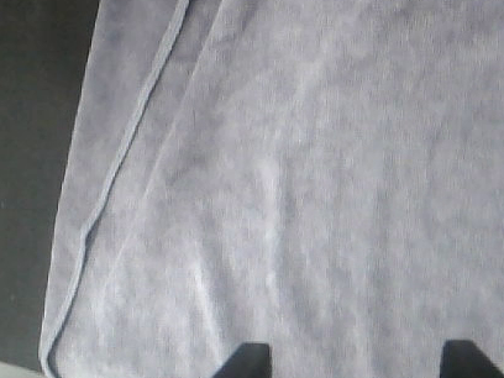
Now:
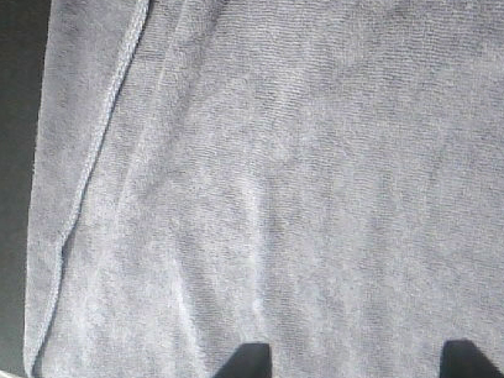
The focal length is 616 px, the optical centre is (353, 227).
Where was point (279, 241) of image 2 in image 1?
[294, 218]
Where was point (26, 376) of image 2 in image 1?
[40, 367]
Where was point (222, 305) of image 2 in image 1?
[239, 281]
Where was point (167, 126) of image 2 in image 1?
[197, 116]
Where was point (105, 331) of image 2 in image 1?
[124, 313]
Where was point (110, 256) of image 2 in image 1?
[135, 238]
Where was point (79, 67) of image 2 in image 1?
[118, 69]
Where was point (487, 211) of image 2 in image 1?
[478, 180]
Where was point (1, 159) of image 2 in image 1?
[36, 156]
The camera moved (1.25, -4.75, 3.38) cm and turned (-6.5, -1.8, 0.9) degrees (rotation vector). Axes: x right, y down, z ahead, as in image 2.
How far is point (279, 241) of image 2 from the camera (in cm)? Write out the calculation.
Same point in image 1: (294, 218)
Lens distortion: small
With the camera's turn undone = (294, 218) rotated by (6.5, 1.8, -0.9) degrees = (312, 149)
Shift in y = 149 - 241 = -92 px
Pixels from centre = 149 - 227 = -78 px
Depth = (focal length * move down - pixels from centre * move ahead) / shift = (616 * (-4.75) - (-78) * 3.38) / (-92) = (-2926 - (-263.64)) / (-92) = -2662.36 / (-92) = 28.9 cm
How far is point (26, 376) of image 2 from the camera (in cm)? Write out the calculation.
Same point in image 1: (40, 367)
Lens distortion: small
With the camera's turn undone = (40, 367) rotated by (6.5, 1.8, -0.9) degrees = (71, 298)
Shift in y = 298 - 376 = -78 px
Pixels from centre = 298 - 227 = 71 px
Depth = (focal length * move down - pixels from centre * move ahead) / shift = (616 * (-4.75) - 71 * 3.38) / (-78) = (-2926 - 239.98) / (-78) = -3165.98 / (-78) = 40.6 cm
